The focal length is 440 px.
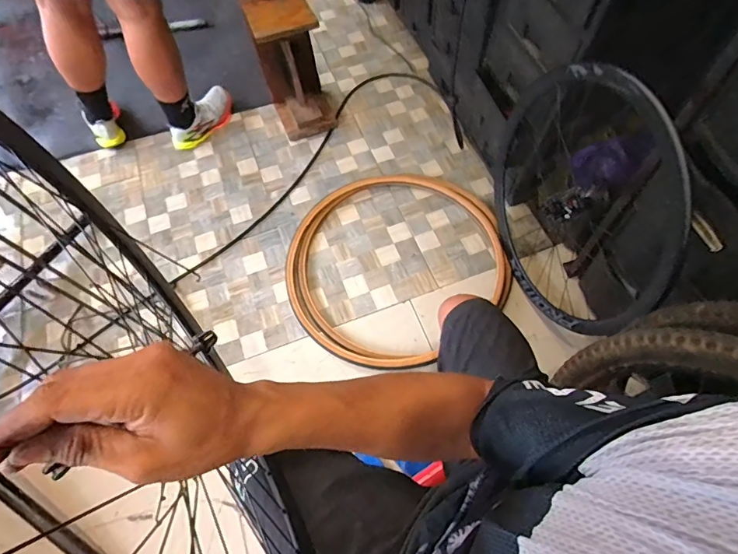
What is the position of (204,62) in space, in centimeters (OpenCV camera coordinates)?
(-60.0, -78.4, 163.6)

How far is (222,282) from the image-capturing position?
134.9cm

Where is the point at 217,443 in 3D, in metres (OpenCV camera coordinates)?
(-0.092, 0.101, 0.272)

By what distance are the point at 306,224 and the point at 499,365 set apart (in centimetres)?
92.1

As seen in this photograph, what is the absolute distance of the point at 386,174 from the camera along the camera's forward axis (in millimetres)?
1521

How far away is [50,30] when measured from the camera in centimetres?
126.9

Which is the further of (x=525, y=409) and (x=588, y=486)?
(x=525, y=409)

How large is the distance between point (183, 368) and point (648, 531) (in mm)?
269

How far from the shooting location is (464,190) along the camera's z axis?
4.718 feet

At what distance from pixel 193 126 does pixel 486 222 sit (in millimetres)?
1061

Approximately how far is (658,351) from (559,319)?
16.21 inches

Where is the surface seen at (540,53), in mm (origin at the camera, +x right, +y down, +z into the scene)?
(430, -561, 1081)

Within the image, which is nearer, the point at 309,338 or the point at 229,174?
the point at 309,338

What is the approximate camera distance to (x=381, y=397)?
1.186ft

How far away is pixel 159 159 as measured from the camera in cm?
157.7

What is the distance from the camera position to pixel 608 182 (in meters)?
1.138

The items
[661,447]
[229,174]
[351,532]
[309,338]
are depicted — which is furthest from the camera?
[229,174]

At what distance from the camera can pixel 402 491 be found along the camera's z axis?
62.5 centimetres

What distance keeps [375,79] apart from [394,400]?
164.9cm

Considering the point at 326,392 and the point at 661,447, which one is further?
the point at 326,392

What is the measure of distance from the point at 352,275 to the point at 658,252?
79.2 centimetres

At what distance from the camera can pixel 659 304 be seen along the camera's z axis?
98.8 cm

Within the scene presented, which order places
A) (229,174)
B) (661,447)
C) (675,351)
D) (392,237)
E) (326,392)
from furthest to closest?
(229,174) → (392,237) → (675,351) → (326,392) → (661,447)
